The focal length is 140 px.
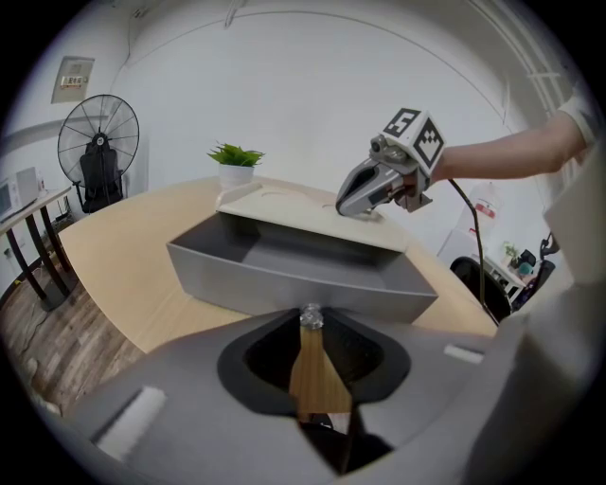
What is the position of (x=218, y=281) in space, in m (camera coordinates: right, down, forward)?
(-0.073, 0.034, 0.106)

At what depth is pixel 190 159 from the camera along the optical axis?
890mm

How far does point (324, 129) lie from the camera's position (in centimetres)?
75.8

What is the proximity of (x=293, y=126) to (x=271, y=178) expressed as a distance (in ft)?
1.22

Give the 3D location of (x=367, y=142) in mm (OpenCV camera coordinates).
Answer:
(400, -638, 769)

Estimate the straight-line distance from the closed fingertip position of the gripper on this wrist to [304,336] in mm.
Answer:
36

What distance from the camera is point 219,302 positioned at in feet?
0.39

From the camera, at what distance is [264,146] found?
83.6 centimetres

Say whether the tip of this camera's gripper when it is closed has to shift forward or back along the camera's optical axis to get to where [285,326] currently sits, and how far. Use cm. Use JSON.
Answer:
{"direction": "back", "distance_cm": 3.3}

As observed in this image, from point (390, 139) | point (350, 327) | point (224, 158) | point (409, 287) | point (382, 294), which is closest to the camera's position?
point (350, 327)

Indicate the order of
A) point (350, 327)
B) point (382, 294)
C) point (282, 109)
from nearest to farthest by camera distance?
1. point (350, 327)
2. point (382, 294)
3. point (282, 109)

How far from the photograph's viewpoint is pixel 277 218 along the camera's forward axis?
0.15 m

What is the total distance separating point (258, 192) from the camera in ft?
0.74

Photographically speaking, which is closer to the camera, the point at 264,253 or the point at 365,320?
the point at 365,320

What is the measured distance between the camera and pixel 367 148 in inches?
30.96

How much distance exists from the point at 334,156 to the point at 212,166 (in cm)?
91.3

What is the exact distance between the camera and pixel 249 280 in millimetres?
104

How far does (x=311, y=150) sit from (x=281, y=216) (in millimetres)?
880

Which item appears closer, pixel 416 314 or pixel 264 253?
pixel 416 314

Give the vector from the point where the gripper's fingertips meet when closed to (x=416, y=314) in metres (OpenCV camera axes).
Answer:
(0.107, 0.023, 0.007)

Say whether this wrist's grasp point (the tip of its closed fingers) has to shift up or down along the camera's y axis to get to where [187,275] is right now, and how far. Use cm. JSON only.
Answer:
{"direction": "up", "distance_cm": 2.3}

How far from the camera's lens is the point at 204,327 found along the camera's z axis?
0.323 ft

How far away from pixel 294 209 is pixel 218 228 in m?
0.10

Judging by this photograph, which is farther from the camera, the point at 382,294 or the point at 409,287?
the point at 409,287

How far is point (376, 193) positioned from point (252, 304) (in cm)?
20.4

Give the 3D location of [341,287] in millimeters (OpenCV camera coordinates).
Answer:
(27, 35, 103)

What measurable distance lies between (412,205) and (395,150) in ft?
0.33
